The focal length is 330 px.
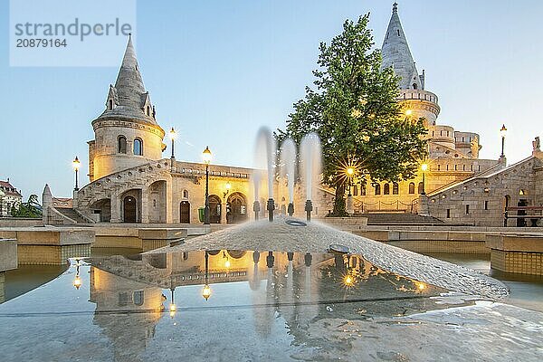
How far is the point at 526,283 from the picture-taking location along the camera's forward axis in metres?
6.65

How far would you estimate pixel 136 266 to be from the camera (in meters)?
6.15

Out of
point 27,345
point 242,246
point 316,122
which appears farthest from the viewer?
point 316,122

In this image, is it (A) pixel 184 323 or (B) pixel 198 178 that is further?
(B) pixel 198 178

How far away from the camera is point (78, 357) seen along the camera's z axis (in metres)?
2.53

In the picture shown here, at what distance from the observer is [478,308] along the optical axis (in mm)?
3906

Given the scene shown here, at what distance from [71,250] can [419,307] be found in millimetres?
8383

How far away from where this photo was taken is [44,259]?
8.20 meters

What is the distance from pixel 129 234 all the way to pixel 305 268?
33.2ft

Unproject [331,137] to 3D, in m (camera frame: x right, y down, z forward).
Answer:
(3.54, -2.58, 19.31)

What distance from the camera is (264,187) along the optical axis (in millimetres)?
35406

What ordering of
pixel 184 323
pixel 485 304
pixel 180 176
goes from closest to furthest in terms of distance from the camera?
pixel 184 323, pixel 485 304, pixel 180 176

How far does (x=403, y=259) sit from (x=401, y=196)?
28.6m

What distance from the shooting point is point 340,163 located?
19328 mm

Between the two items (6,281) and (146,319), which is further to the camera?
(6,281)

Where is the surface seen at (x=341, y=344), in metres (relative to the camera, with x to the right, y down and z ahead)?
(0.59, 1.38, 2.78)

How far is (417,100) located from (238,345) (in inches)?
1743

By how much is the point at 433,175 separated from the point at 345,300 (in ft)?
109

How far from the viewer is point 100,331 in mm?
3020

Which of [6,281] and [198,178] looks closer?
[6,281]

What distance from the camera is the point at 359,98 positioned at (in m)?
19.4

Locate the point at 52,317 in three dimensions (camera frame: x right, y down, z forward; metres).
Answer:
(-2.28, 1.41, 3.40)

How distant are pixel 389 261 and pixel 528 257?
3.50 meters
